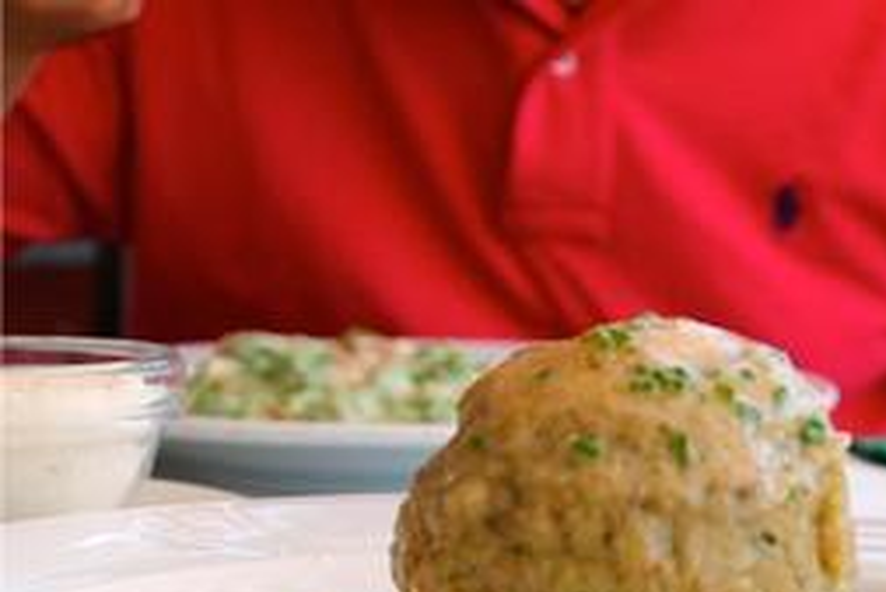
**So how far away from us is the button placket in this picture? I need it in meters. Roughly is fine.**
1.18

